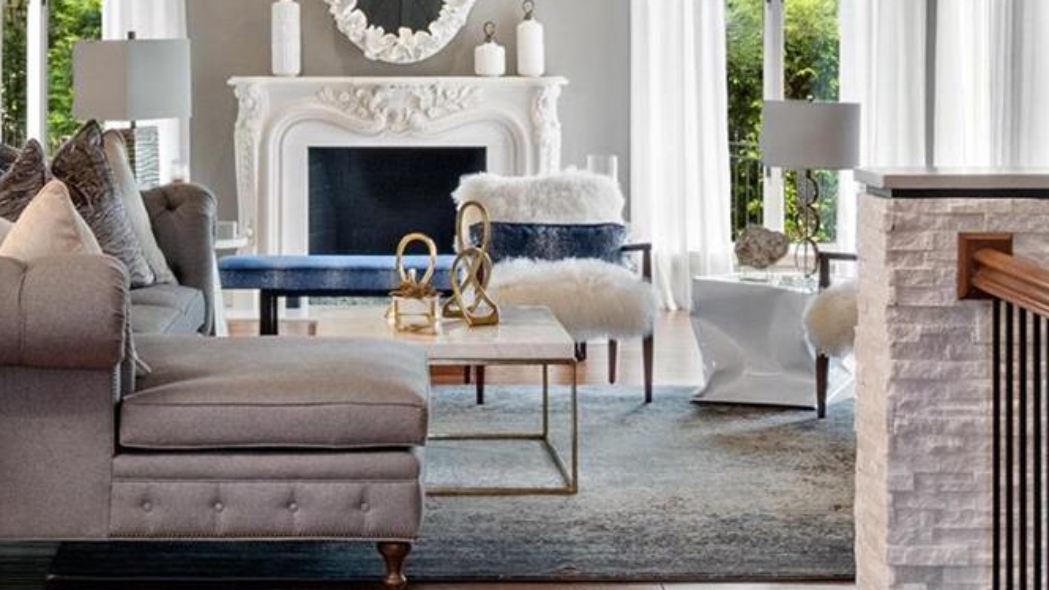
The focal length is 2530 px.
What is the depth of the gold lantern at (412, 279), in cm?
833.0
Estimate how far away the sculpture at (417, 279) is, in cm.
833.0
